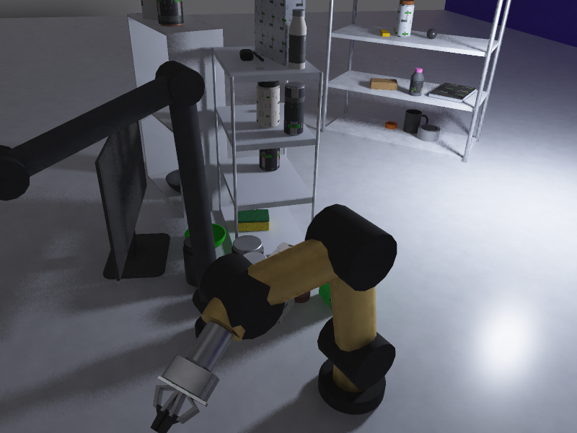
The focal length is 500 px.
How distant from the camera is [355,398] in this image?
3.367 feet

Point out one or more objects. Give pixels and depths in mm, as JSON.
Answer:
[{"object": "can", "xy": [293, 108], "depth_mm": 1318}, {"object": "bottle", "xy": [297, 40], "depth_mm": 1234}, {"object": "charger", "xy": [246, 55], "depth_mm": 1323}, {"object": "monitor", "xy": [125, 207], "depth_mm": 1320}]

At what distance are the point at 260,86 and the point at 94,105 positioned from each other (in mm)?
1647

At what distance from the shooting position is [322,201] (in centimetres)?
181.9

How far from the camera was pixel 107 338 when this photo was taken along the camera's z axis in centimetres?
120.2

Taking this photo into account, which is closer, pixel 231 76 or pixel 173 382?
pixel 173 382

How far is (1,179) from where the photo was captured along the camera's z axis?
74.3 cm

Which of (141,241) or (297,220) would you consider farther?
(297,220)

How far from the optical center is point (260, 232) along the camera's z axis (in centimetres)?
159.7

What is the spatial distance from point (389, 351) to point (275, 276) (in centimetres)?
30.9

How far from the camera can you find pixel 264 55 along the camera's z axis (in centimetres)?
137.9

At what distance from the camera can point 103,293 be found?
4.415ft

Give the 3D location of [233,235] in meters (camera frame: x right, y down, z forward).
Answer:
(-0.173, 0.060, 1.578)

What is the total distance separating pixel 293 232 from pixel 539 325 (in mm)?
739

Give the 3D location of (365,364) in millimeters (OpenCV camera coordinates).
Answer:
(148, 285, 965)

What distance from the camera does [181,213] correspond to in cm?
170.7

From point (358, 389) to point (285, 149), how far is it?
2.898 feet

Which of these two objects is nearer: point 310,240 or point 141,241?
point 310,240
